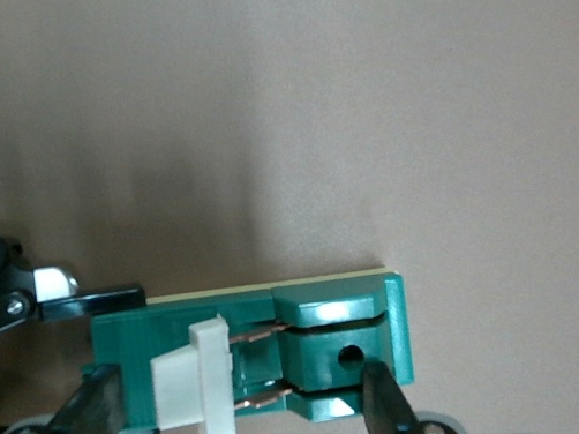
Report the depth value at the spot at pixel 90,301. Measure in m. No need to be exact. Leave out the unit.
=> 0.16
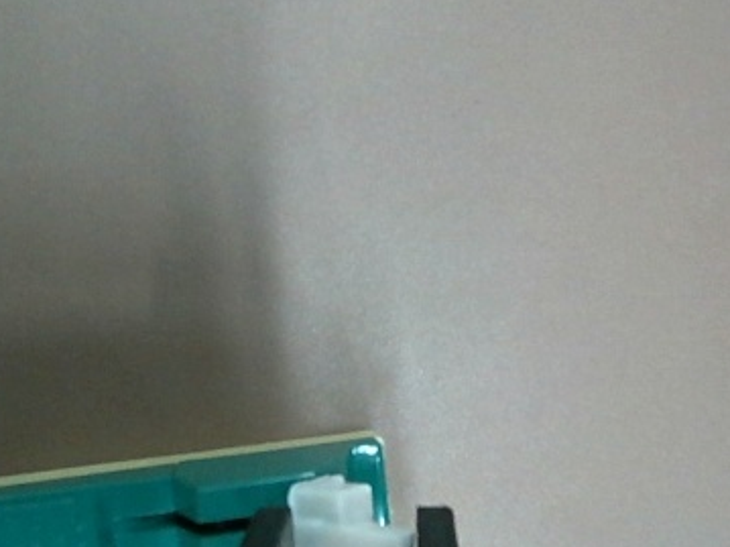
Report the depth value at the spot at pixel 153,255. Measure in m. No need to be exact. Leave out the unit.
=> 0.22
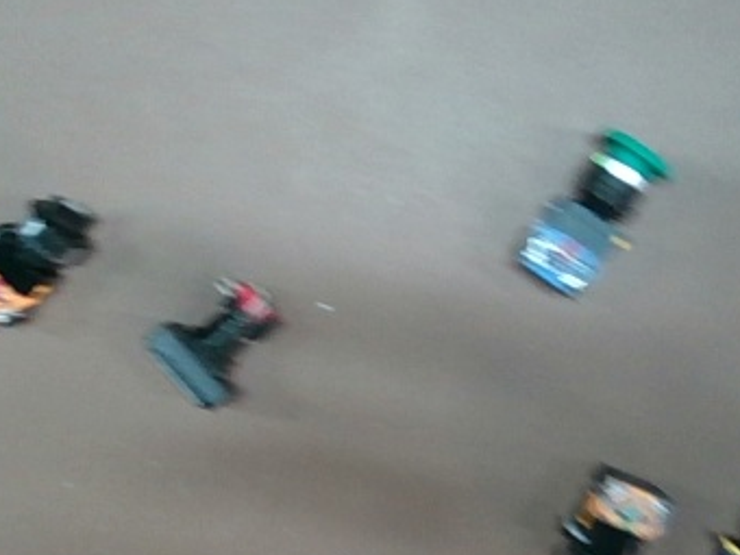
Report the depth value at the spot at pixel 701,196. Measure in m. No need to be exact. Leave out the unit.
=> 0.44
